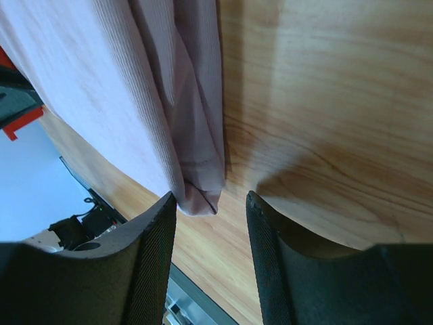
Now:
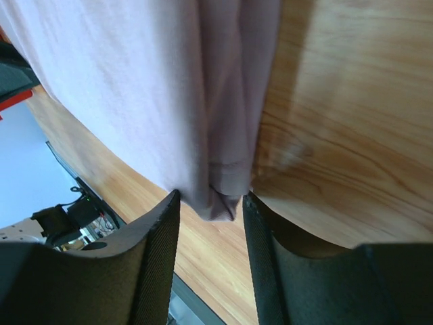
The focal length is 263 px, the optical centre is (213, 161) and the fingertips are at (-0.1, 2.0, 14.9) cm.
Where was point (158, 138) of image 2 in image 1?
[135, 144]
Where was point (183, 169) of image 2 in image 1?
[159, 168]
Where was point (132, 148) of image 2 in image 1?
[120, 155]
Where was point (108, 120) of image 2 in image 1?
[98, 132]
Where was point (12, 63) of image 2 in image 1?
[18, 86]
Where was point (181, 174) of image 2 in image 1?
[158, 173]
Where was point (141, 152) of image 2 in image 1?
[127, 158]
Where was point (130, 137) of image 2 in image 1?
[116, 145]
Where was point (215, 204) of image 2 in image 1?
[195, 199]
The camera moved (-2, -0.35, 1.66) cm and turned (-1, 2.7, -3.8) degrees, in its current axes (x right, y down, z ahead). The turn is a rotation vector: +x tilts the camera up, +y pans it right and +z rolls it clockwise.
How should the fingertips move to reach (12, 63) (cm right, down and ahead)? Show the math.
In image 1: (18, 86)
Lens distortion: small
Corrected for the turn = (18, 86) rotated by (1, -2.7, 3.8) degrees = (3, 64)
Shift in x = 3 - 12 = -9 px, too small to triangulate
Estimated depth ≈ 23.9 cm
Right of the camera ≈ -18.6 cm
Down from the camera ≈ -9.1 cm
Offset = (right, down, depth) - fingertips = (-18.6, -9.1, 23.9) - (-0.1, 2.0, 14.9) = (-18.5, -11.1, 9.0) cm
Between the fingers? no
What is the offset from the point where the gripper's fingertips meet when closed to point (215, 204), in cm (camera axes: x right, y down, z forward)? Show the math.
In image 1: (195, 199)
Lens distortion: small
Corrected for the turn = (195, 199) rotated by (1, -2.7, 3.8) degrees = (180, 193)
Shift in x = 180 - 215 = -35 px
Pixels from centre = 180 - 213 = -33 px
Depth = (focal length * move right - pixels from centre * move ahead) / shift = (263 * (-2) - (-33) * 1.66) / (-35) = (-526 - (-54.78)) / (-35) = -471.22 / (-35) = 13.5 cm
Right of the camera = (x - centre x) * depth / focal length = (215 - 213) * 13.5 / 263 = 0.1 cm
Down from the camera = (y - centre y) * depth / focal length = (204 - 161) * 13.5 / 263 = 2.2 cm
Offset = (right, down, depth) - fingertips = (0.1, 2.2, 13.5) - (-0.1, 2.0, 14.9) = (0.2, 0.2, -1.4) cm
Between the fingers? yes
